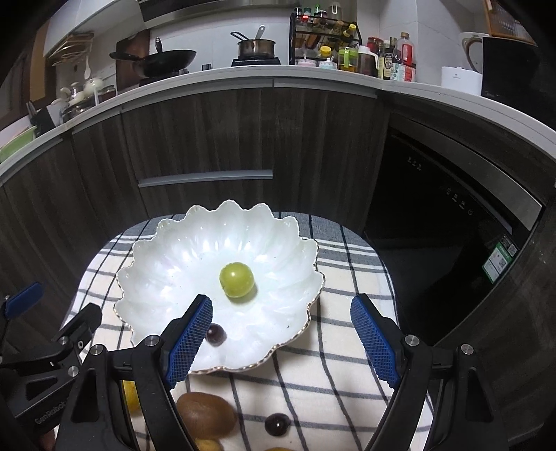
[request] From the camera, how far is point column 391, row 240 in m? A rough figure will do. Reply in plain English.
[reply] The depth is 0.68 m.
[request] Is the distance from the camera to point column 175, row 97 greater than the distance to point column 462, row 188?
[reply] yes
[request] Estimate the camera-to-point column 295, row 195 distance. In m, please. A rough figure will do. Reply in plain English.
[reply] Approximately 0.84 m.
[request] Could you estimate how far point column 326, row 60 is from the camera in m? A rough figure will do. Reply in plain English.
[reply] Maybe 0.71 m.
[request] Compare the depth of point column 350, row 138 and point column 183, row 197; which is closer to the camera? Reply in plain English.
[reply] Point column 350, row 138 sits closer.
